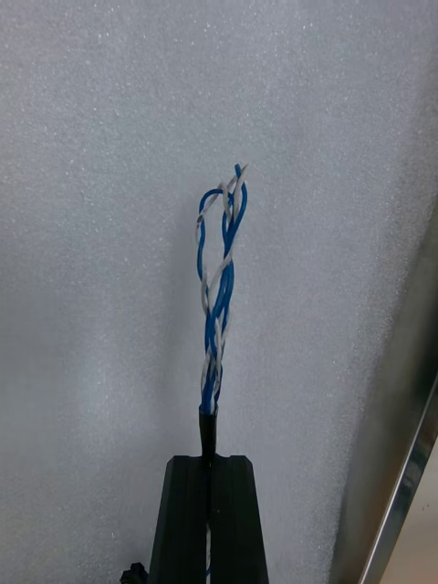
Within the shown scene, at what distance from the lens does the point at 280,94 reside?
100mm

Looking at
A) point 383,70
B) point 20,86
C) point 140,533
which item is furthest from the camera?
point 140,533

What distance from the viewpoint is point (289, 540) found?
0.529 ft

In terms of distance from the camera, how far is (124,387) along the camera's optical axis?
4.53 inches

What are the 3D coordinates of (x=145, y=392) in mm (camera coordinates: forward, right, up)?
(118, -22, -33)

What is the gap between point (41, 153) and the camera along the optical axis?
0.289 ft

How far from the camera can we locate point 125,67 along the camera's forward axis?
0.286ft

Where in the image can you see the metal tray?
(409,474)

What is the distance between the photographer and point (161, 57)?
0.291 feet

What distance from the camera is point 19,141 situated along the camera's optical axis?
0.086 meters

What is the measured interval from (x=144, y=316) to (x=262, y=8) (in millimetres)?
89

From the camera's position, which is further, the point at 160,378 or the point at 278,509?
the point at 278,509

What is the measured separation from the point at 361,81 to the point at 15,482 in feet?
0.538

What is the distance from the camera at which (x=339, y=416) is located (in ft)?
0.483

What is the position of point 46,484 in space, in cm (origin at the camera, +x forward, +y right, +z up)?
(11.8, -5.4, -6.4)

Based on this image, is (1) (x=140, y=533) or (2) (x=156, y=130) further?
(1) (x=140, y=533)

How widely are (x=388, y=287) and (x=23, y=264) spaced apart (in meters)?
0.122

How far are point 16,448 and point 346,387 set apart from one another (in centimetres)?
12.0
